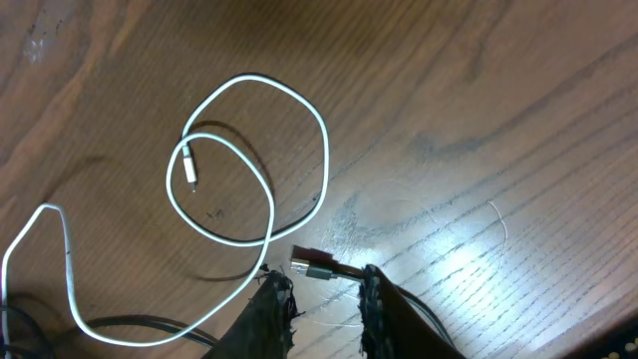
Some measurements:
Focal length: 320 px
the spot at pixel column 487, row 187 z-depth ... 210 millimetres.
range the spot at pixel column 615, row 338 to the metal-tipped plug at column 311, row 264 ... 220 millimetres.
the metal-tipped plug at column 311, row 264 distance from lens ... 234 millimetres.
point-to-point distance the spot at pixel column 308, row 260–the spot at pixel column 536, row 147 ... 168 millimetres.
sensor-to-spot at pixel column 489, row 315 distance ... 233 millimetres.
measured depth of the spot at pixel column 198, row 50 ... 206 millimetres.
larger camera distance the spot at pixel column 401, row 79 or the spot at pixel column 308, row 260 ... The spot at pixel column 308, row 260.
